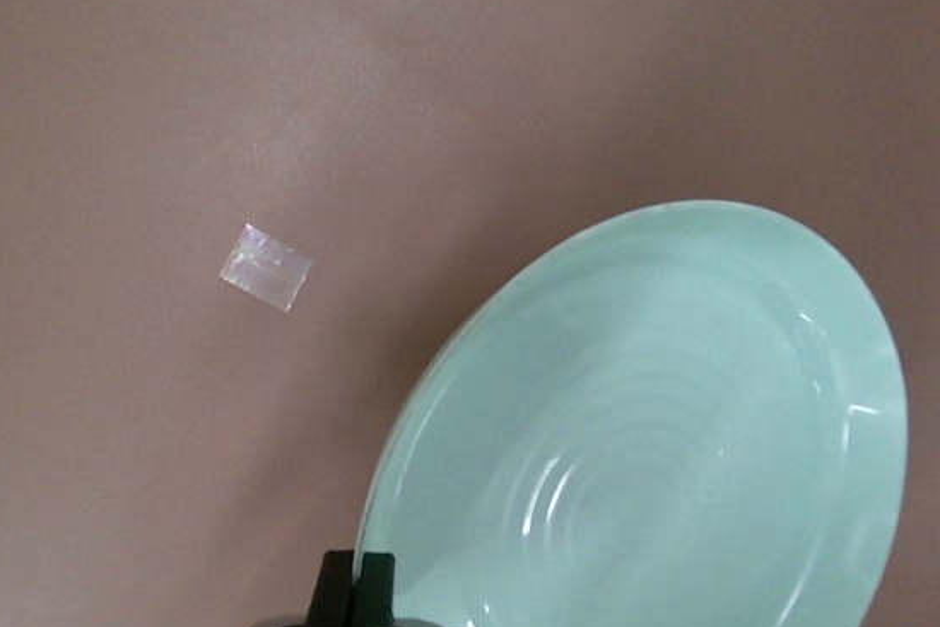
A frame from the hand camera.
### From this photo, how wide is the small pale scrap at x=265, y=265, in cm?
About 2.9 centimeters

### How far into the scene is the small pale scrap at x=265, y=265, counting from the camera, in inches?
About 10.0 inches

